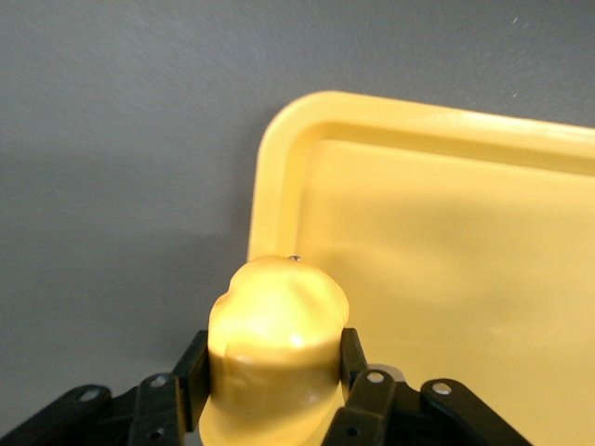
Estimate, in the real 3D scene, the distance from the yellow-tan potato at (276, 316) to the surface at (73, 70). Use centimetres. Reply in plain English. Between the yellow-tan potato at (276, 316) and the surface at (73, 70), the distance is 18.5 cm.
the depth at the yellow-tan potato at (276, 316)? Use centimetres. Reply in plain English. Along the camera's viewing axis, the yellow-tan potato at (276, 316) is 13.4 cm out.
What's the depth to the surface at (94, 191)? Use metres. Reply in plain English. The distance between the lens and the surface at (94, 191) is 0.221 m.
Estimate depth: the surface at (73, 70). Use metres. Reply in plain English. The surface at (73, 70) lies at roughly 0.204 m from the camera.
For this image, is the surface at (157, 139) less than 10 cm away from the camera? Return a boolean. False
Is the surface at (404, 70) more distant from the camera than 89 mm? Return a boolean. True
